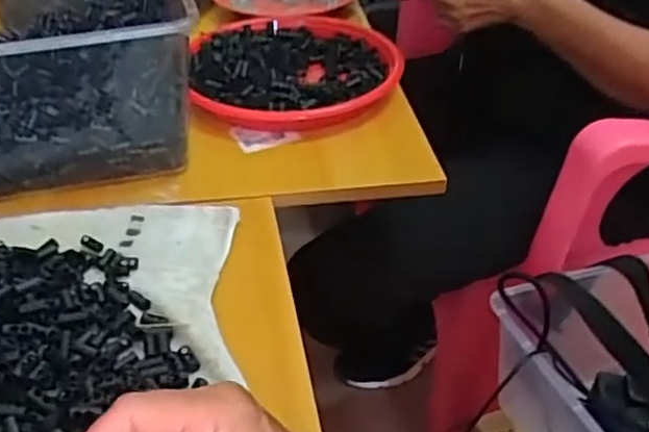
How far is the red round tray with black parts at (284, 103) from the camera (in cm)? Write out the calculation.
Edge pixels: (189, 79), (403, 71)
Physical span: about 23.8 cm
Apparent span = sqrt((403 - 189)^2 + (79 - 71)^2) = 214 px
Focal length: about 690 px
Distance from the camera = focal length * physical span / apparent span = 690 * 23.8 / 214 = 76.7 cm
